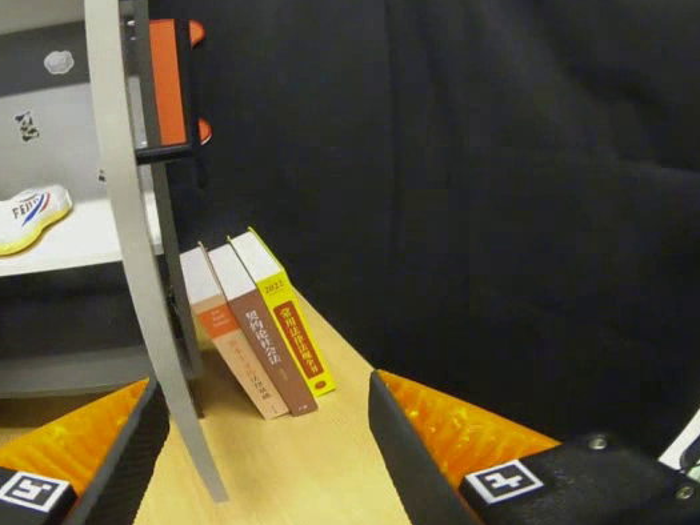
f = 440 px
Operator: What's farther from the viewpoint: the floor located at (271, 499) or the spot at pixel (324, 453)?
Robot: the spot at pixel (324, 453)
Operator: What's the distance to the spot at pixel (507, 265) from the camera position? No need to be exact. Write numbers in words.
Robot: seven hundred ninety millimetres
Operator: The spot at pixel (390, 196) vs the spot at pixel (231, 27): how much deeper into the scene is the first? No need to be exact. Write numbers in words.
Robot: three hundred twenty-eight millimetres
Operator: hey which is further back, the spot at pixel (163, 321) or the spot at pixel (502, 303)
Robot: the spot at pixel (502, 303)
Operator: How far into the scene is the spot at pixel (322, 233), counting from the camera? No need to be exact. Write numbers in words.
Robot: nine hundred twelve millimetres
